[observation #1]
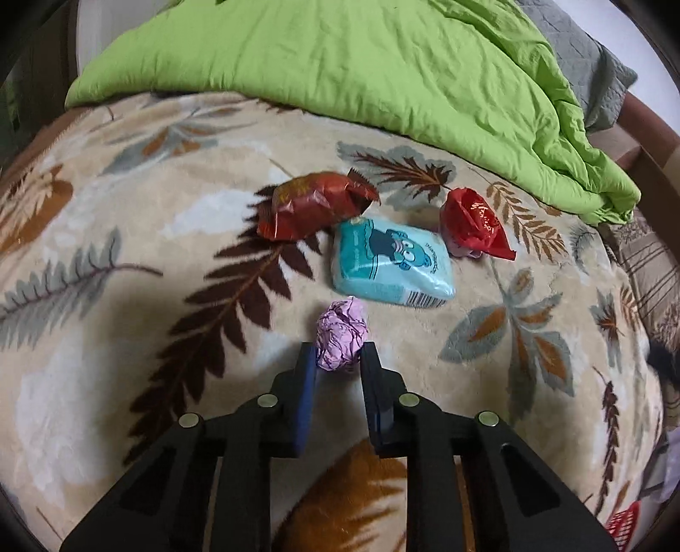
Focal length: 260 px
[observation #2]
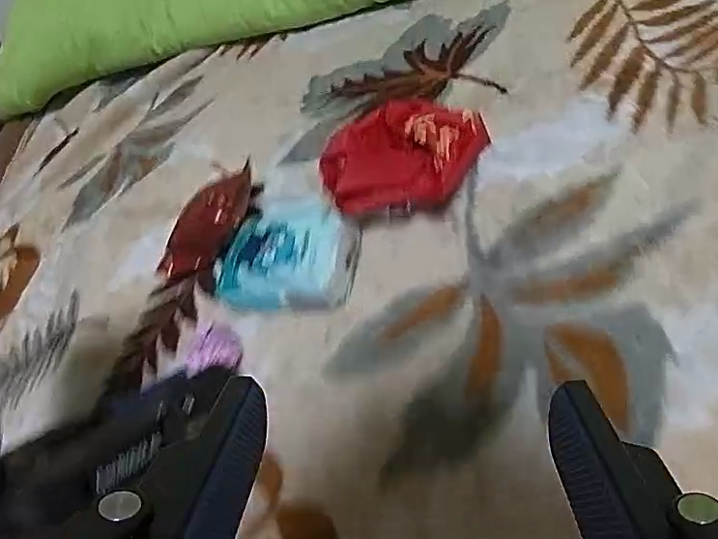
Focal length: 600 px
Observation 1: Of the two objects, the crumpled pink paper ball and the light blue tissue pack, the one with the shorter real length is the crumpled pink paper ball.
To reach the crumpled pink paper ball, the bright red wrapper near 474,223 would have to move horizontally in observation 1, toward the left.
